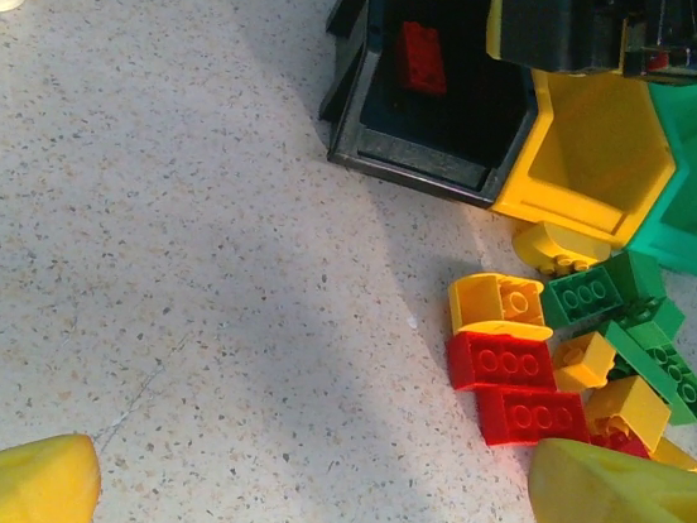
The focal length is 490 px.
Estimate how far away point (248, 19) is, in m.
0.358
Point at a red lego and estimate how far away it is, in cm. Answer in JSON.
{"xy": [419, 57], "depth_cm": 37.8}
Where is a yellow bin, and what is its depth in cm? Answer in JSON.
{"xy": [592, 167], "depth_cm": 39.8}
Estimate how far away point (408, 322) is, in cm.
30.8
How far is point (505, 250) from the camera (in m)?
0.364
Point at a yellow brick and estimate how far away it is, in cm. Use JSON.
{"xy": [626, 401], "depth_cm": 30.6}
